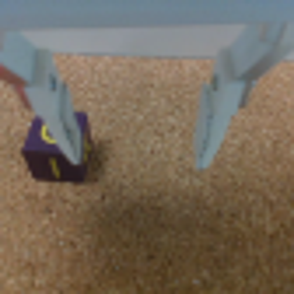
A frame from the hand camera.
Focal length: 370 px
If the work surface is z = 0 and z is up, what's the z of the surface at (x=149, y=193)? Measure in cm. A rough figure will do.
0 centimetres
